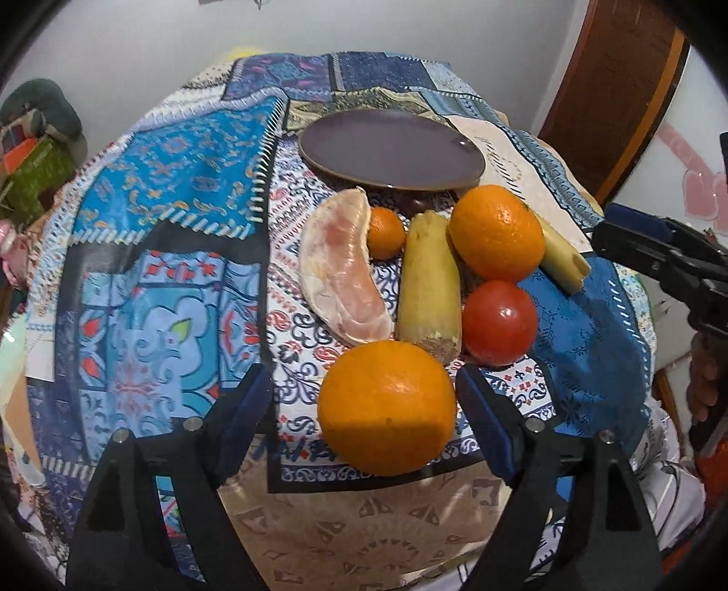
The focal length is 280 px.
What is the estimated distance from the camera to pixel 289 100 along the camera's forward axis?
0.346m

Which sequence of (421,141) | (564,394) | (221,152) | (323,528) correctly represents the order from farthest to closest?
(421,141) > (221,152) > (564,394) > (323,528)

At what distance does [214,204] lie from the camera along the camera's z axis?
210 millimetres

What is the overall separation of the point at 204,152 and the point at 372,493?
31.4cm

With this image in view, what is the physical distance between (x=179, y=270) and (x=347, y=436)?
0.150 meters

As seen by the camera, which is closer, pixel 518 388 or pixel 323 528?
pixel 323 528

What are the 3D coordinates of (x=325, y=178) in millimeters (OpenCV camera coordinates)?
(-35, -101, 231)

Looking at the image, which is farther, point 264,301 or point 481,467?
point 264,301

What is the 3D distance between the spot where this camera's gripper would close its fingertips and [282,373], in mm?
46

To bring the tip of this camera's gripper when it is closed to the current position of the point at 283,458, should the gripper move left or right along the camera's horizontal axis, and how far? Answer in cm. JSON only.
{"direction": "left", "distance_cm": 4.0}

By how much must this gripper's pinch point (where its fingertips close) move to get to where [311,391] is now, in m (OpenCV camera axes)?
(-0.028, 0.017, 0.009)

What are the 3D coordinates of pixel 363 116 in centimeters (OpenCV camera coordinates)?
(-0.2, -22.1, 30.1)

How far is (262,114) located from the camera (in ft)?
0.941

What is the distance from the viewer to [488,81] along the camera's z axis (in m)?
1.282

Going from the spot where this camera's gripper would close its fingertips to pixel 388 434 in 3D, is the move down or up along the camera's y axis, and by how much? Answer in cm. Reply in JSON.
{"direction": "down", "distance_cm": 1.9}

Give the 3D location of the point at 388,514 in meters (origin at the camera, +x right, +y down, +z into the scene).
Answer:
(0.011, 0.106, 0.103)

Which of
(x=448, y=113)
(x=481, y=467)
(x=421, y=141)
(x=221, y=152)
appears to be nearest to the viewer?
(x=481, y=467)

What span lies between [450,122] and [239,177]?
309mm

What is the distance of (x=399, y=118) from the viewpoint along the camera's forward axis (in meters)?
0.306

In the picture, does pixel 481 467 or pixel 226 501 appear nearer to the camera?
pixel 226 501

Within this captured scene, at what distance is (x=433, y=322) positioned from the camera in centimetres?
14.1

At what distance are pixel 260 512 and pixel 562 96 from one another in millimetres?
2479

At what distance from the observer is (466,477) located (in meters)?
0.119

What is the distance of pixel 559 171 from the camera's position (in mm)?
328

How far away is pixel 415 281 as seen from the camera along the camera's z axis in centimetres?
15.9

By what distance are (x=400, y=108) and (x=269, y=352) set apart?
0.406m

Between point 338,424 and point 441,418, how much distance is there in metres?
0.042
